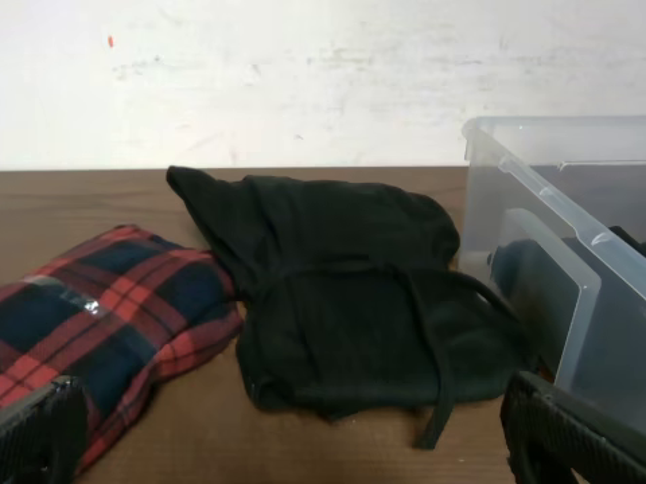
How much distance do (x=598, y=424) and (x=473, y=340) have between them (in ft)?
0.710

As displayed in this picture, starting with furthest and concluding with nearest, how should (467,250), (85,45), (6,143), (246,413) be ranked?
(6,143) → (85,45) → (467,250) → (246,413)

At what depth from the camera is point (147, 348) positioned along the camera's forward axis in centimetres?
26.4

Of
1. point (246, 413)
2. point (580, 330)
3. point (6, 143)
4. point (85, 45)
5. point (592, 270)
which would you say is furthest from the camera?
point (6, 143)

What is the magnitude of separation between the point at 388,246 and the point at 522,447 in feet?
0.844

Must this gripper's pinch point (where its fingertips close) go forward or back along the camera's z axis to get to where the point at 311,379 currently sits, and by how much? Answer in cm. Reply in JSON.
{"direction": "forward", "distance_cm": 13.8}

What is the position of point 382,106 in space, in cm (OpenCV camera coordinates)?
(7.6, -17.5, 57.4)

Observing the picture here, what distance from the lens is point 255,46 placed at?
0.523 m

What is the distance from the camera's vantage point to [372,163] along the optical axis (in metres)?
0.612

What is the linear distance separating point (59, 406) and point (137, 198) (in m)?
0.468

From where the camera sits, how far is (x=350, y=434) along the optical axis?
0.266 metres

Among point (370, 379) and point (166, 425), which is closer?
point (370, 379)

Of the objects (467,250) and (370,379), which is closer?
(370,379)

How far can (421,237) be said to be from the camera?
0.362 meters

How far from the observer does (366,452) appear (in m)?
0.257

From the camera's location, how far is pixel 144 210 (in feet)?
1.602

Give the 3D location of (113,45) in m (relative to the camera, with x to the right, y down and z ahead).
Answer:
(-0.254, -0.239, 0.507)

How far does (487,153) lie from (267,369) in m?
0.223

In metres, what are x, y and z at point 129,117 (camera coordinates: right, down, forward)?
(-0.254, -0.163, 0.552)

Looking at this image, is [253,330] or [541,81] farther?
[541,81]

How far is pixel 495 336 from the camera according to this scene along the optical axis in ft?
0.947

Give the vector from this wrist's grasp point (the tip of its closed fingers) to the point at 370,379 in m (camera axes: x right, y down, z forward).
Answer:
(0.034, 0.041, 0.145)

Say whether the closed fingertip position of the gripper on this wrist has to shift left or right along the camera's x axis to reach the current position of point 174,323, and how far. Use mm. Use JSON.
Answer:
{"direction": "left", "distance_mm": 90}

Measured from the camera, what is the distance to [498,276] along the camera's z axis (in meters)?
0.348

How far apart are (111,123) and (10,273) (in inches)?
9.97

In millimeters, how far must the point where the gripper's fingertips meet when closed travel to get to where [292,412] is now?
197

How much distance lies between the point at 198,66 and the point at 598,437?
0.557 metres
